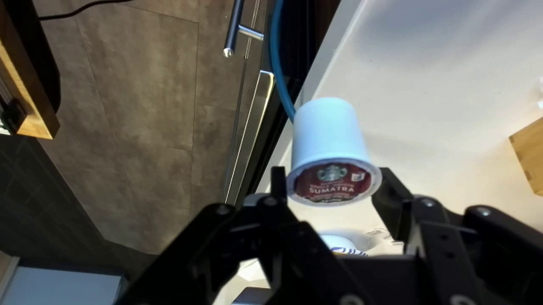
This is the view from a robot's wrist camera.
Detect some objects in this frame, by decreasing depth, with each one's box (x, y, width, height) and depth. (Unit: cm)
1. wooden block: [0, 1, 60, 138], 37.4 cm
2. blue hose: [269, 0, 27, 122], 29.2 cm
3. white paper cup: [287, 97, 95, 110], 14.7 cm

